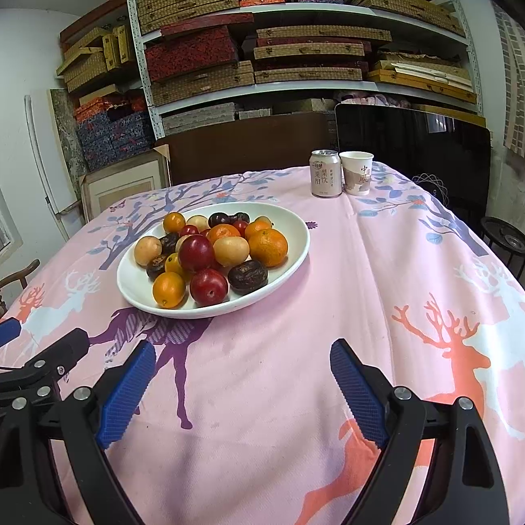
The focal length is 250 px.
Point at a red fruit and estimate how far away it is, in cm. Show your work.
Pixel: (209, 286)
Opposite edges: (195, 301), (221, 274)
Span in the image = sqrt((221 - 195)^2 + (301 - 274)^2) = 37 px
Real span ≈ 3.7 cm
Distance = focal length * real span / span in the image = 250 * 3.7 / 37 = 25.0 cm
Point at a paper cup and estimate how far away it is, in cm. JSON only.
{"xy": [358, 162], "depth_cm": 41.1}
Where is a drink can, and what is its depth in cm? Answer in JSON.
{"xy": [324, 161], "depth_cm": 42.4}
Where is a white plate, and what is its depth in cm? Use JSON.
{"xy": [135, 286], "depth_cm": 30.1}
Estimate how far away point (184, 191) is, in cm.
62.7
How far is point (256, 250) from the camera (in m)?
0.282
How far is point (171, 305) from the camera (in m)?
0.255
